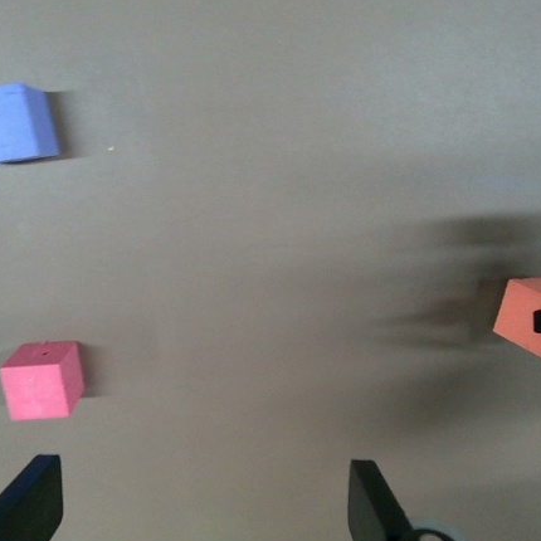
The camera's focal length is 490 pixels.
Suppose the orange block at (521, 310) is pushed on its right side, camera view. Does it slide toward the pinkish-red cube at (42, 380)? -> Yes.
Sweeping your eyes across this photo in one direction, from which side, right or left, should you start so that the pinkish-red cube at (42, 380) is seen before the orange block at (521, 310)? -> Left.
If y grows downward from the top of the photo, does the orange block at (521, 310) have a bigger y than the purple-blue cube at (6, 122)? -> Yes.
